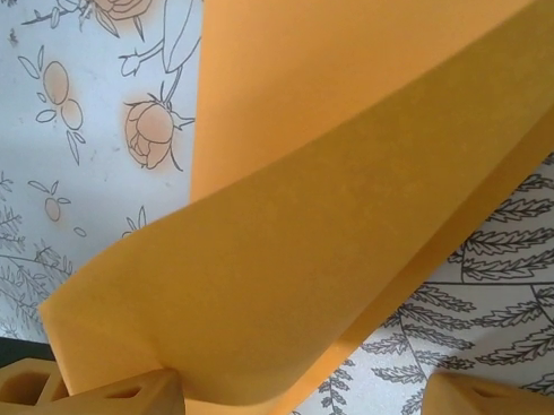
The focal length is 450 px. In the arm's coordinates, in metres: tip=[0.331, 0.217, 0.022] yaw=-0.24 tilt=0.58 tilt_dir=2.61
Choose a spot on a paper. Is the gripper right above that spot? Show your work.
Paper: pixel (339, 184)
Going straight down, the gripper lands at: (322, 377)
Gap right in the picture: about 0.008 m
Gap up in the picture: about 0.045 m
Picture right, in the arm's axes = (cos(yaw), sin(yaw)) = (cos(-0.24), sin(-0.24)) = (0.971, -0.238)
Picture up, in the arm's axes = (-sin(yaw), cos(yaw)) = (0.238, 0.971)
Move = gap right * picture right + gap up * picture up = 0.008 * (0.971, -0.238) + 0.045 * (0.238, 0.971) = (0.018, 0.042) m
Goal = tip + move = (0.331, 0.217) + (0.018, 0.042) = (0.349, 0.259) m
Distance to move = sqrt(0.018^2 + 0.042^2) = 0.046 m
Lined up (within 0.02 m)? 0.046 >= 0.02, so no
